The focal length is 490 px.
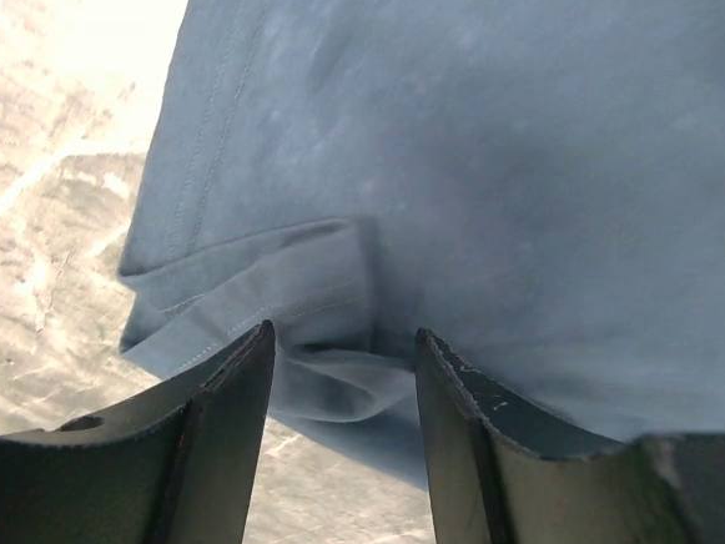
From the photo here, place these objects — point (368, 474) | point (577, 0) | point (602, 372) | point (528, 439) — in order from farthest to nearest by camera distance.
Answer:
point (368, 474), point (602, 372), point (577, 0), point (528, 439)

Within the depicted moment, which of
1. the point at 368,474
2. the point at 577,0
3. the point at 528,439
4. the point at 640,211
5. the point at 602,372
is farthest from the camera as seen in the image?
the point at 368,474

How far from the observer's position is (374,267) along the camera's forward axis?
15.9 centimetres

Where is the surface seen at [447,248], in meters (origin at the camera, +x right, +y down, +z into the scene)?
(0.027, -0.007, 0.154)

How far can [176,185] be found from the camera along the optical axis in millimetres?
154

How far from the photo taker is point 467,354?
171mm

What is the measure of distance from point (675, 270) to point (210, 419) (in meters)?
0.140

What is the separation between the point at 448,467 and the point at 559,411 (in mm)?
103

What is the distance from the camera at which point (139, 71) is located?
14.0 cm

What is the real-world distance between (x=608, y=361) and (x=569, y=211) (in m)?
0.057

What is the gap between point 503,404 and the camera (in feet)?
0.283

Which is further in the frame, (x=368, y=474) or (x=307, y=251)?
(x=368, y=474)

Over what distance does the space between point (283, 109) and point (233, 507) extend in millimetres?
105

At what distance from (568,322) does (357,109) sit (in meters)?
0.096

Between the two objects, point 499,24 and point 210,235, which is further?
point 210,235

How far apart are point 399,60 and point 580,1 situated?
4.7cm

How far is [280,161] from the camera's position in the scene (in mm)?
147

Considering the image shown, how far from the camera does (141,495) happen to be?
0.207 feet

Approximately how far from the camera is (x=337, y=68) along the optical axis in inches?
5.28

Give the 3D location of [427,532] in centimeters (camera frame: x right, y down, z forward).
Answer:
(2.9, 11.7, 21.6)

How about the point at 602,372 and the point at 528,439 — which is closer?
the point at 528,439

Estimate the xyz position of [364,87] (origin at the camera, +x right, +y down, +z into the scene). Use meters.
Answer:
(0.001, -0.051, 0.136)

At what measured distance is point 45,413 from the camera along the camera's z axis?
208mm
